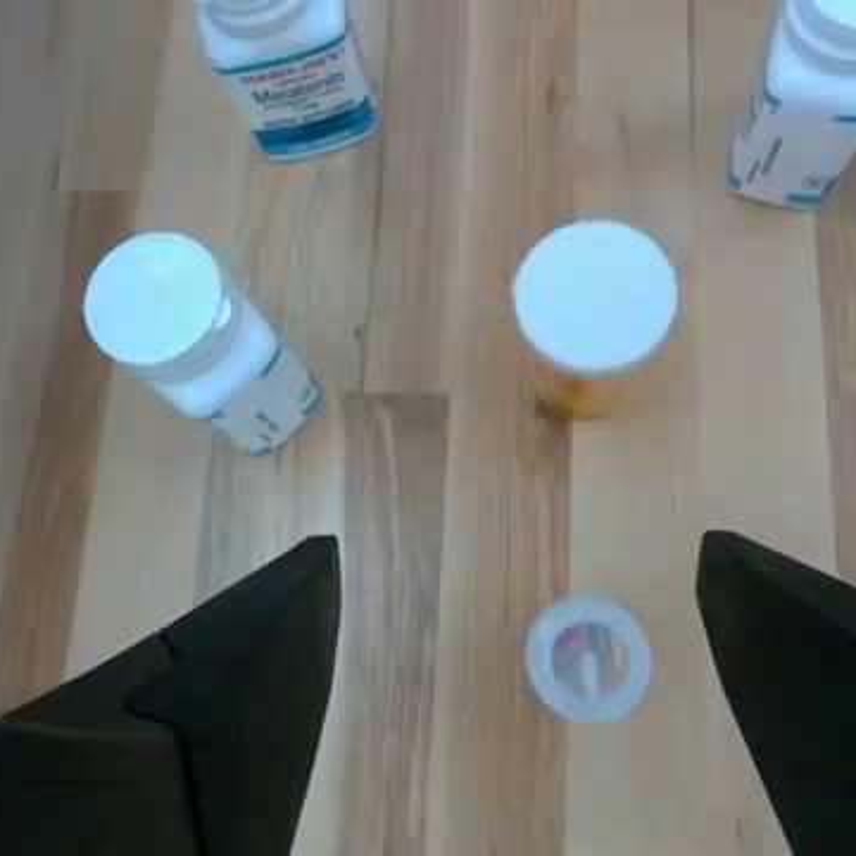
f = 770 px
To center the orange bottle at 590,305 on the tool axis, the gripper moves 2.9 cm right and 1.7 cm up.
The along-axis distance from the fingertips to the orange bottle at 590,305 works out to 11.7 cm.
